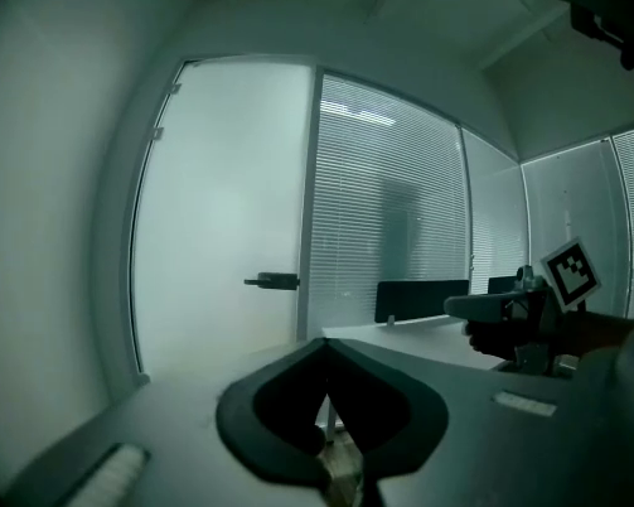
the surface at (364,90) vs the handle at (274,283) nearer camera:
The handle at (274,283)
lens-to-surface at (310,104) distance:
37 in
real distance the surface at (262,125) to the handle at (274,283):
33 in
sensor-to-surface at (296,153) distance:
37 in
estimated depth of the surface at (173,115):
31 in
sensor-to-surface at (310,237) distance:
37 in
